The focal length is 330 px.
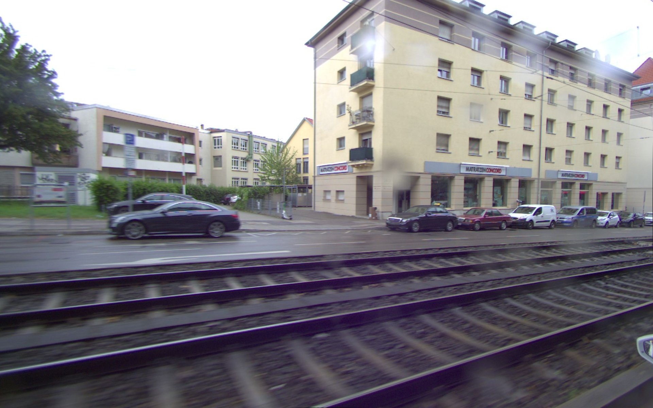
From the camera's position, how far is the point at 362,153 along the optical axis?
24.2 meters

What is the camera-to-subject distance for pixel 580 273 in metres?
8.57

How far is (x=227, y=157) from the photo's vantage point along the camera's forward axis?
52.9 m

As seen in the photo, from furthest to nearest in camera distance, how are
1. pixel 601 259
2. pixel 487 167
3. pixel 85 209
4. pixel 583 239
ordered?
pixel 487 167 → pixel 85 209 → pixel 583 239 → pixel 601 259

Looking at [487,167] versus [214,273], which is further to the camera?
[487,167]

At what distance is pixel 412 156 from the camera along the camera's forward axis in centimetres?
2499

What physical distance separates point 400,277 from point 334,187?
21319 millimetres

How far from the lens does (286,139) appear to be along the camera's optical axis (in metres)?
52.4

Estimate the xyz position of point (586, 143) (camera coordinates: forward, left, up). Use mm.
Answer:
(37537, -28817, 6777)

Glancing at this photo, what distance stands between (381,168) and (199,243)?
47.8 feet

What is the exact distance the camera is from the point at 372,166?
24.2 metres

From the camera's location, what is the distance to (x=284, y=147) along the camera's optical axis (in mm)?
52903

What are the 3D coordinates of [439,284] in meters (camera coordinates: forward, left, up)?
(7.38, -2.44, -1.66)

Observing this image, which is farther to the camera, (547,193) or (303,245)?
(547,193)

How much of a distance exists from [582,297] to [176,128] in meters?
51.0

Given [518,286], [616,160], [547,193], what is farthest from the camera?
[616,160]

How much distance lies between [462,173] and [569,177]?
17.6 m

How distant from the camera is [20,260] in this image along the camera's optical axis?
916cm

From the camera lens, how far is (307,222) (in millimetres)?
20602

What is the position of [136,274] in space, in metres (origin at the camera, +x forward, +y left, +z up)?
(7.81, 4.49, -1.51)

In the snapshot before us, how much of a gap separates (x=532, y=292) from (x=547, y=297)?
1.57ft

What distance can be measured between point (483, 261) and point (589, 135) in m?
38.2
